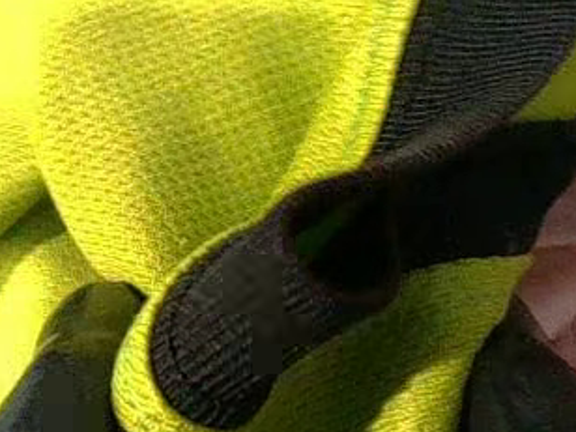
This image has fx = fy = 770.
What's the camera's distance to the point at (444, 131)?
roughly 7.5 cm

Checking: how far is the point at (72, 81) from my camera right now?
roughly 8.3 cm

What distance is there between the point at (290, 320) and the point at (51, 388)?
roughly 2.3 cm

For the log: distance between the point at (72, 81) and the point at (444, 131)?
roughly 4.0 cm

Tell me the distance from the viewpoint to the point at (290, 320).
roughly 6.5 cm

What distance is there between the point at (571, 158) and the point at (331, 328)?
roughly 3.4 cm

